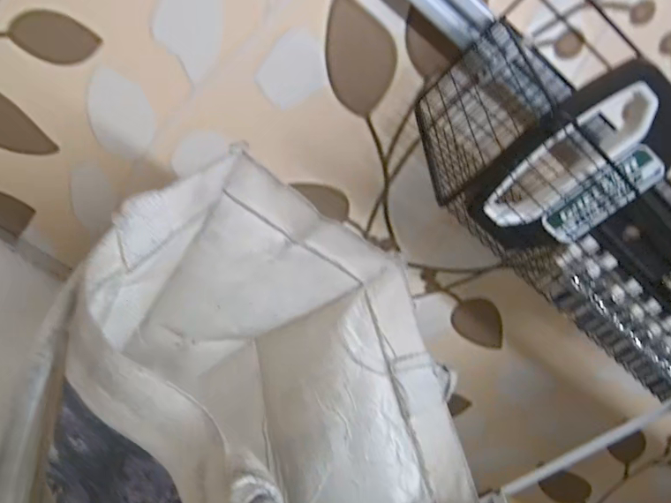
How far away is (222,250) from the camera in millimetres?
406

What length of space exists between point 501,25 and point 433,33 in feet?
0.18

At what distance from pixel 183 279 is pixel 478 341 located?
42.7 cm

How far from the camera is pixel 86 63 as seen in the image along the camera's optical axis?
0.52 metres

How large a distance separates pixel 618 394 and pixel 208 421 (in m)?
0.68

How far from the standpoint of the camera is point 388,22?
21.05 inches

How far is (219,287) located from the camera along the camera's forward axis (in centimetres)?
43.1

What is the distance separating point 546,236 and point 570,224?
0.02m

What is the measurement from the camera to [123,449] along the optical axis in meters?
0.28

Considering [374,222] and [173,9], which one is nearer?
[173,9]

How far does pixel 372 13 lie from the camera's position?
1.738 feet

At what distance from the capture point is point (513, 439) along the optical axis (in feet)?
2.75

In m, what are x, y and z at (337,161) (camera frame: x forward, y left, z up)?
(0.598, 0.004, 0.080)

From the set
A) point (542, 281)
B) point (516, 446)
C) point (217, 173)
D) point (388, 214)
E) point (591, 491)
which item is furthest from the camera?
point (591, 491)

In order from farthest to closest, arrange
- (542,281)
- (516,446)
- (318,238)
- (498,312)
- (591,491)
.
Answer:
1. (591,491)
2. (516,446)
3. (498,312)
4. (542,281)
5. (318,238)

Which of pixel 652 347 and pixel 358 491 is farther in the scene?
pixel 652 347

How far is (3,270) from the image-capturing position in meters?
0.53

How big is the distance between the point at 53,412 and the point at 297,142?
1.180 feet

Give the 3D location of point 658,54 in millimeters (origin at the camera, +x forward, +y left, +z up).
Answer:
(579, -253, 149)

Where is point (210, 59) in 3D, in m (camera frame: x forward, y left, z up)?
(0.531, 0.115, 0.160)

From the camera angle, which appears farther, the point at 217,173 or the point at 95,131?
the point at 95,131

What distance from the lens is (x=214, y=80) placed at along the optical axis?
1.775 feet

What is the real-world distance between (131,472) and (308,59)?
376 mm
